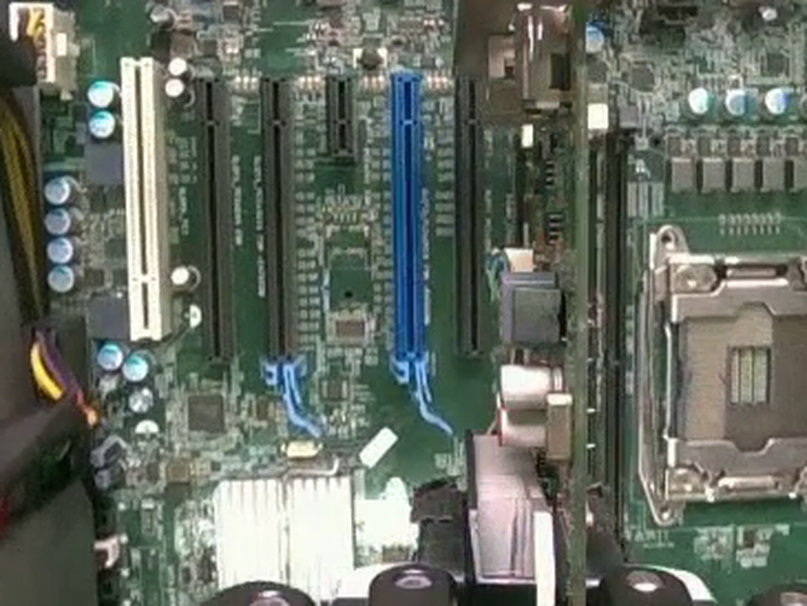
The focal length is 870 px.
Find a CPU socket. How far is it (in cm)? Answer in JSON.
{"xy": [746, 374], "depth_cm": 29.6}
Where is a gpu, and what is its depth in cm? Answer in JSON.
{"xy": [533, 319], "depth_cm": 13.1}
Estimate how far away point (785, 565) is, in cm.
30.5
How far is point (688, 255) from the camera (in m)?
0.290
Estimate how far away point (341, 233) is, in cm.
28.3
